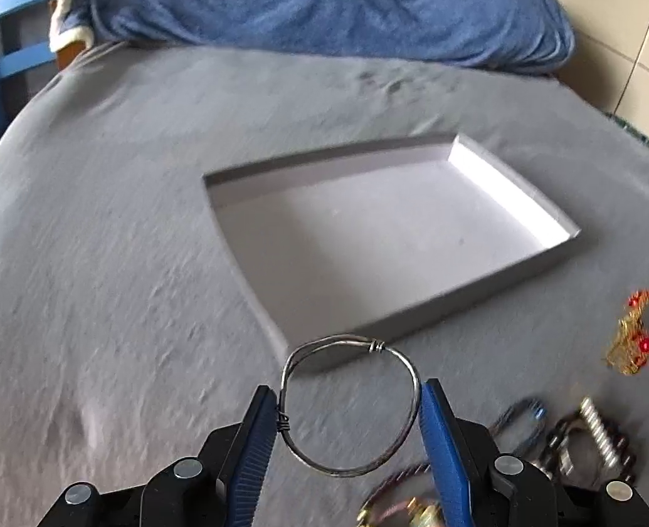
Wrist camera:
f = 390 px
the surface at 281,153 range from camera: 16.5 inches
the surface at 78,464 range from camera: 6.6 inches
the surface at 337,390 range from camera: 8.7 inches
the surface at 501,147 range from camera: 19.8 inches
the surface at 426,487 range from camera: 7.0 inches
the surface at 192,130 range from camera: 17.6 inches
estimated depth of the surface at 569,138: 23.3 inches
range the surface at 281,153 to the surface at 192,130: 5.0 inches
